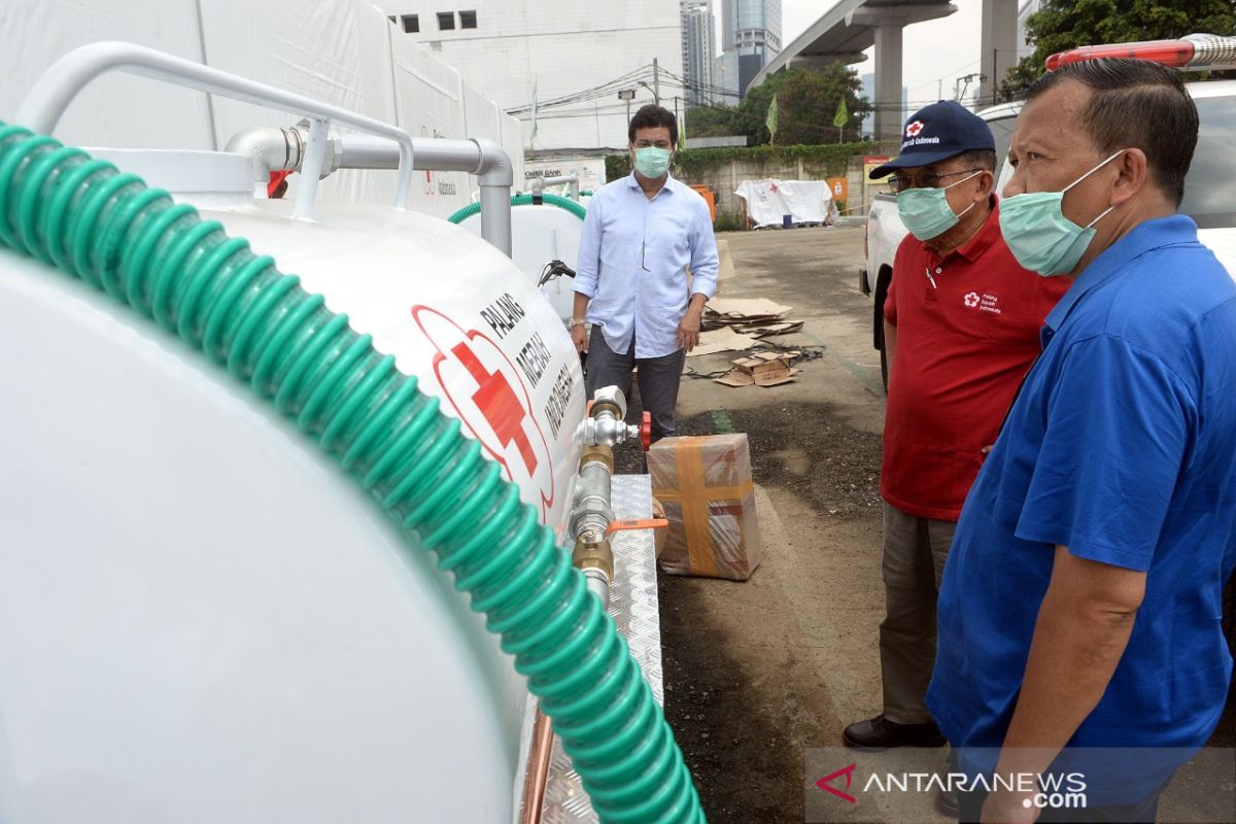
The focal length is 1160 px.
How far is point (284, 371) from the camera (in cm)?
121.9
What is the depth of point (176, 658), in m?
1.259
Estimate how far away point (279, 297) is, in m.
1.226
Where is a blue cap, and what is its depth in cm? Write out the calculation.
Pixel: (938, 137)
Endpoints: (867, 174), (982, 118)
Size in the image = sqrt((982 - 867)^2 + (174 - 118)^2) = 128 px
Real size ≈ 24.9 cm
Depth = focal length * real size / size in the image = 1160 * 24.9 / 128 = 225.7 cm
